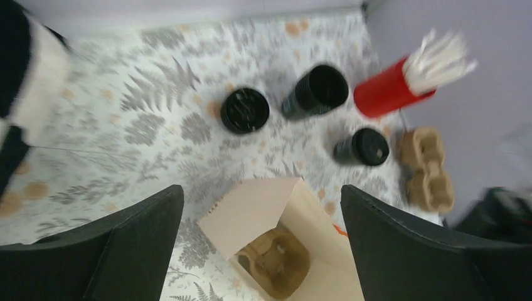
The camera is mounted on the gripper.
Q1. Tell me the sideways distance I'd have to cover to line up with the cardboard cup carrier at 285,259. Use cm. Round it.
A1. 4 cm to the right

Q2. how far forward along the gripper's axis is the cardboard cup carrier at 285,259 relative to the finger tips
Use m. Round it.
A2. 0.09 m

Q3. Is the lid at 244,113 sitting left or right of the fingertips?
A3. Left

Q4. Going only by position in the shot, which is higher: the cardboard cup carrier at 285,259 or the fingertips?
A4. The fingertips

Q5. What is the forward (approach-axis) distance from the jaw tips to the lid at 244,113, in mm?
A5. 318 mm

